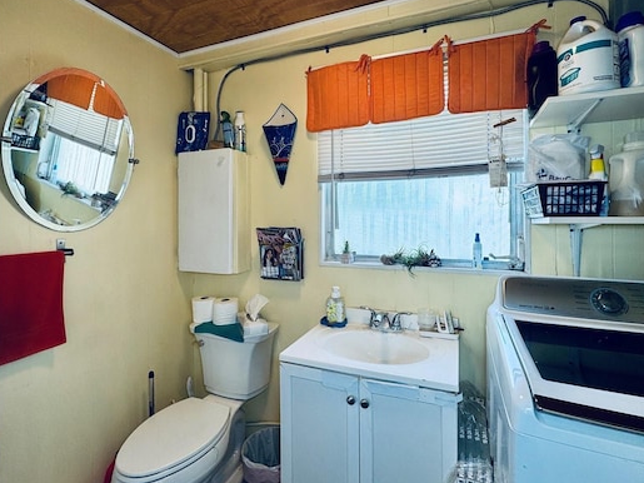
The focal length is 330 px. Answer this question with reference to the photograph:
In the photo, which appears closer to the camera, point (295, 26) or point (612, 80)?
point (612, 80)

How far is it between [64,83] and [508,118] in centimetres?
194

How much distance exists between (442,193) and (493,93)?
49 centimetres

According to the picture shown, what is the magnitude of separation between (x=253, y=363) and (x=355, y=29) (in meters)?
1.79

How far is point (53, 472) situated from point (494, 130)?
244cm

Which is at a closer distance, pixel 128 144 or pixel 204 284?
pixel 128 144

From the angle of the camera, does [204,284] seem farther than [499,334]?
Yes

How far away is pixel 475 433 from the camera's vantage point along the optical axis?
1.33 m

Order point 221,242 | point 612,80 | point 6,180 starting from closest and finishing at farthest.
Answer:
point 612,80 → point 6,180 → point 221,242

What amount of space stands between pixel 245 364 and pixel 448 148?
1.51 meters

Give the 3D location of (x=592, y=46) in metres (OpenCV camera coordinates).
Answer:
(0.84, -0.61, 0.99)

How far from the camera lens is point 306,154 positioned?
1.84 metres

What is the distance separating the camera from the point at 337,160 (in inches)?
70.6

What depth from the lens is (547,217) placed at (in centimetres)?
111

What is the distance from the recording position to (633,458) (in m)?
0.64

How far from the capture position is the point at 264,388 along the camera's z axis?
1.91 meters

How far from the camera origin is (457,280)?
1.57 metres

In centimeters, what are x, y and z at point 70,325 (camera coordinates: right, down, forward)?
(-112, 37, 154)

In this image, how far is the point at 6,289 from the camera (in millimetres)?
1264

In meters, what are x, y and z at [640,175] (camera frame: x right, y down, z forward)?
(1.06, -0.22, 1.08)

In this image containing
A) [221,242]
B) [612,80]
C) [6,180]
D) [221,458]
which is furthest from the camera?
[221,242]

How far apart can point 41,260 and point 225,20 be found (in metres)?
1.39

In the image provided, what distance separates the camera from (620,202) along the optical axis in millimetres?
1092
